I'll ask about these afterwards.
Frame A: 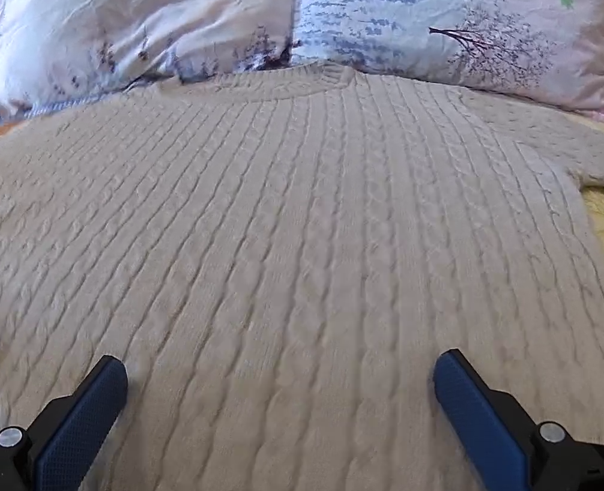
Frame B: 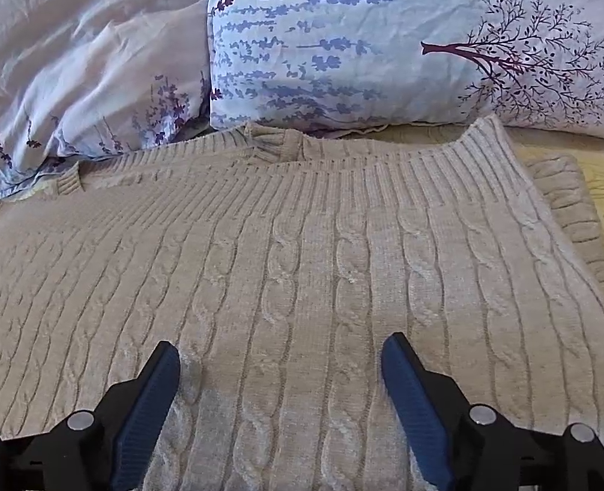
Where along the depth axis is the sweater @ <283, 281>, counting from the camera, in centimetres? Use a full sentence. The depth of the sweater @ <283, 281> is 14.7 centimetres.
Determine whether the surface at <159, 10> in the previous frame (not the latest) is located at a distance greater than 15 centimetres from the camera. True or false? True.
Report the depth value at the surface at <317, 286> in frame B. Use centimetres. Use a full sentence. Relative to the camera, the surface at <317, 286> in frame B sits at a depth of 14.2 centimetres.
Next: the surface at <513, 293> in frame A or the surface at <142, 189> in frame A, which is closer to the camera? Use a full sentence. Comparing how far the surface at <513, 293> in frame A and the surface at <142, 189> in frame A are from the camera, the nearer is the surface at <513, 293> in frame A.
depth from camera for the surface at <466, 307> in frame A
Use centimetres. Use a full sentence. The camera sees the surface at <466, 307> in frame A at a depth of 13.5 centimetres.
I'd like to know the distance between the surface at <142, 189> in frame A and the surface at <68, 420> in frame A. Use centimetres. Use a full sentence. The straight-line distance between the surface at <142, 189> in frame A and the surface at <68, 420> in frame A is 17.2 centimetres.
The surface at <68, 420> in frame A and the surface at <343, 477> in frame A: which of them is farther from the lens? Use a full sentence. Looking at the surface at <68, 420> in frame A and the surface at <343, 477> in frame A, the one further back is the surface at <343, 477> in frame A.
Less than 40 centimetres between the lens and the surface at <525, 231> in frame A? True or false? True.
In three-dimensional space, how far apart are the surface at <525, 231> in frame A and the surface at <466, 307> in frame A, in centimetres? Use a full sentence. Taking depth into account, the surface at <525, 231> in frame A and the surface at <466, 307> in frame A are 6.7 centimetres apart.
